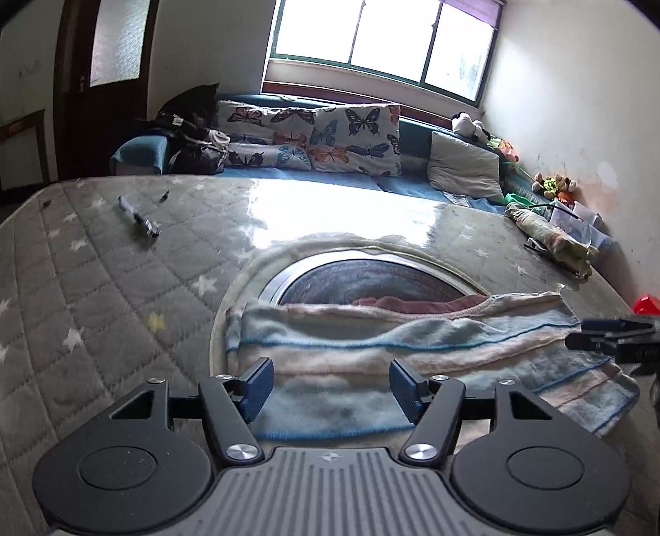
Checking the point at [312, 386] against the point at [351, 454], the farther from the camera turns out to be the point at [312, 386].
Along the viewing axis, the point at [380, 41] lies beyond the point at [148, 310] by 178.4 cm.
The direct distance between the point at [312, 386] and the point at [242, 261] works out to 16.1 cm.
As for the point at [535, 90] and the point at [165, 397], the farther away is the point at [535, 90].
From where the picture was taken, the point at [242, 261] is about 28.9 cm away.
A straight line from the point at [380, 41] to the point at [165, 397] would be 296.5 cm long.
